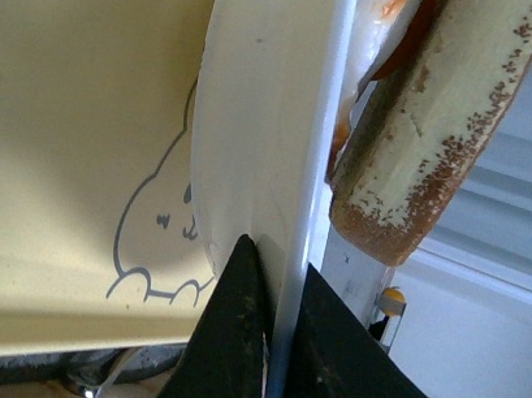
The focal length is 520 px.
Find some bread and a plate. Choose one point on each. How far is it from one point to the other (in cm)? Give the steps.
Bread: pixel (431, 117), depth ≈ 10.7 cm
Plate: pixel (281, 17), depth ≈ 8.9 cm
Difference in the image plane ≈ 3.7 cm
Depth difference = 10.7 − 8.9 = 1.8 cm
Total distance = √(difference in the image plane² + depth difference²) = √(3.7² + 1.8²) = 4.1 cm
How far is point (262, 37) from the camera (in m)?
0.096
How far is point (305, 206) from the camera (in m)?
0.075
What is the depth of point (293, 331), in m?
0.075
